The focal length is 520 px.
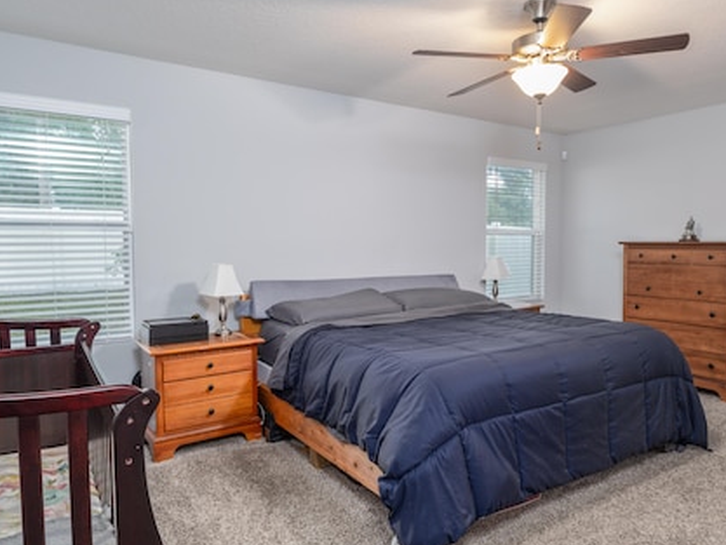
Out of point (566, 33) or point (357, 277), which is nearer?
point (566, 33)

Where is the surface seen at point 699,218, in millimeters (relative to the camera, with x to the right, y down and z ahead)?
(2888, -463, 4298)

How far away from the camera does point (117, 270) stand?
133 inches

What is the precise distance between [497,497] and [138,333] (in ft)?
7.97

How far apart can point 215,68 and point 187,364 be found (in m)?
1.94

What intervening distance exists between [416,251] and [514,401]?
249 cm

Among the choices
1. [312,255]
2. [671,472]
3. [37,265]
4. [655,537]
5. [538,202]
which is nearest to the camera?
[655,537]

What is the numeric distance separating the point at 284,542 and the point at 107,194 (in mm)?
2324

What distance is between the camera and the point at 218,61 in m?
3.41

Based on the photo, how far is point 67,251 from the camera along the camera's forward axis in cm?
324

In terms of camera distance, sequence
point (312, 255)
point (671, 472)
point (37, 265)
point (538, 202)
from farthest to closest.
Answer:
point (538, 202), point (312, 255), point (37, 265), point (671, 472)

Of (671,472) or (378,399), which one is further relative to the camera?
(671,472)

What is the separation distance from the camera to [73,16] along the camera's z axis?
9.11ft

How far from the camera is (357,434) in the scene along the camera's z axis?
2281 millimetres

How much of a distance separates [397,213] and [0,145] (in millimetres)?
2703

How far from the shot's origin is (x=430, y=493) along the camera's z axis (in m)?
1.93

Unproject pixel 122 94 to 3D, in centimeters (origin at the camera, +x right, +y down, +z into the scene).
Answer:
(-146, -109, 334)

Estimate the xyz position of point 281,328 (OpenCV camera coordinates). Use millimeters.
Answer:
(-518, 361, 3442)

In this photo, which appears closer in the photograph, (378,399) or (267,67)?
(378,399)

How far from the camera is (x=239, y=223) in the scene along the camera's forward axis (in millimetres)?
3745

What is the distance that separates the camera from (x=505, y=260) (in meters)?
5.21

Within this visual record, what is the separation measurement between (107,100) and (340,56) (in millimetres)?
1434

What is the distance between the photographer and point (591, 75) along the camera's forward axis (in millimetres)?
3438
